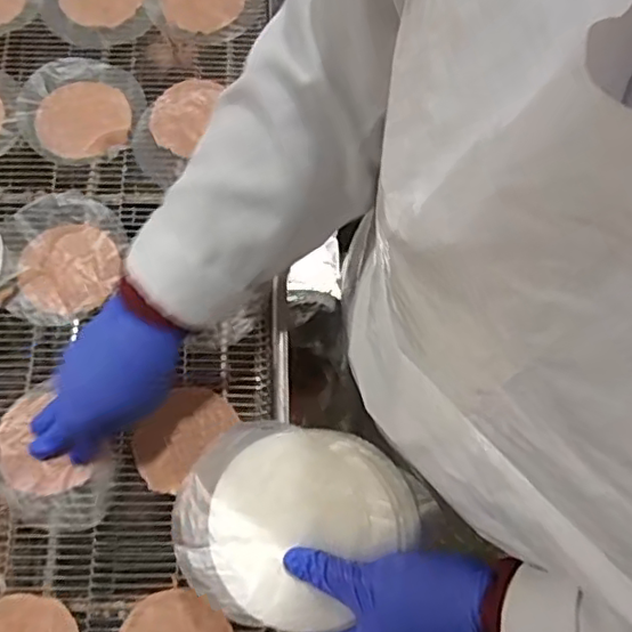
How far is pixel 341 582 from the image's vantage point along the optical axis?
1.382 ft

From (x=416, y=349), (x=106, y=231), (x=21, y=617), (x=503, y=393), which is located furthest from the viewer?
(x=106, y=231)

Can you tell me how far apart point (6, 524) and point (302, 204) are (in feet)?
1.12

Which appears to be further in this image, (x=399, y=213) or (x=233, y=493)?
(x=233, y=493)

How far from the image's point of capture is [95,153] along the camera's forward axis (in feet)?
1.95

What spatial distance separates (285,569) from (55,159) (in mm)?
417

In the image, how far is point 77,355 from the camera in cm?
46.1

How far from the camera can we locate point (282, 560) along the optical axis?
436 mm

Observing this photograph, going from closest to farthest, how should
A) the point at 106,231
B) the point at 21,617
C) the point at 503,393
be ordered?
1. the point at 503,393
2. the point at 21,617
3. the point at 106,231

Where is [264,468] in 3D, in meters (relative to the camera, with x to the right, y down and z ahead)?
(-0.035, 0.102, 0.444)

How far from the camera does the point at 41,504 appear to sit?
51.1 centimetres

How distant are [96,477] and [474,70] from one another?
445mm

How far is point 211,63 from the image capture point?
64.0 cm

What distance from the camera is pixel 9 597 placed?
1.594 ft

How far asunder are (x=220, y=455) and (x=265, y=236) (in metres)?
0.15

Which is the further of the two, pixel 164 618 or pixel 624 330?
pixel 164 618

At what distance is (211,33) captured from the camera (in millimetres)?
639

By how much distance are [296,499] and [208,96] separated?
0.39 m

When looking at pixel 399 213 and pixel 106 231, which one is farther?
pixel 106 231

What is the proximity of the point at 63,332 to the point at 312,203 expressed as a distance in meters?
0.27

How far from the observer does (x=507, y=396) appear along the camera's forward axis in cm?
22.0

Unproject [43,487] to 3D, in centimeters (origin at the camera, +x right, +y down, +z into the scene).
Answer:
(-21.3, 13.3, 50.7)

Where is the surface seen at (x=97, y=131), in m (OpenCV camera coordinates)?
(-0.208, -0.176, 0.595)
